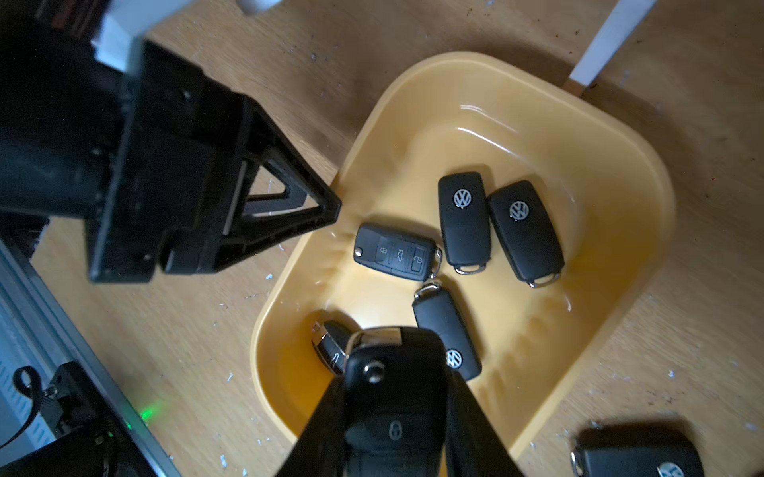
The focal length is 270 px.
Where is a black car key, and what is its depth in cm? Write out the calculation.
Position in the image: (521, 221)
Edges: (502, 246), (551, 223)
Apparent size = sqrt((551 - 502)^2 + (246 - 223)^2) = 54 px
Actual size ≈ 3.5 cm
Distance from the camera = focal length * actual size / apparent size = 270 * 3.5 / 54 = 17.5 cm
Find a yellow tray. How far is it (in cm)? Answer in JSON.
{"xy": [465, 113], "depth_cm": 19.6}
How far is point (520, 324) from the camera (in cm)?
19.6
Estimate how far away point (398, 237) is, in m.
0.202
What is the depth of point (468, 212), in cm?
19.0
